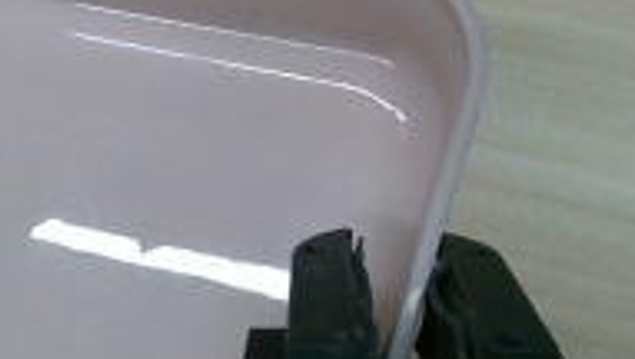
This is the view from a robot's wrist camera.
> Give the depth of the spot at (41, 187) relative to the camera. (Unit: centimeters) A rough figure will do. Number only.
18
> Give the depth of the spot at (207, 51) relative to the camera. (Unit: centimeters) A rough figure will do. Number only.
18
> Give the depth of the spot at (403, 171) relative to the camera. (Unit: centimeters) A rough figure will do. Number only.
16
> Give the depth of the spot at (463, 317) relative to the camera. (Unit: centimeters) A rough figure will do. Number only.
8
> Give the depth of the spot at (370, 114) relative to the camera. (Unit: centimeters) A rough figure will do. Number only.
17
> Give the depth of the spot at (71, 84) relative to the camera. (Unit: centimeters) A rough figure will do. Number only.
18
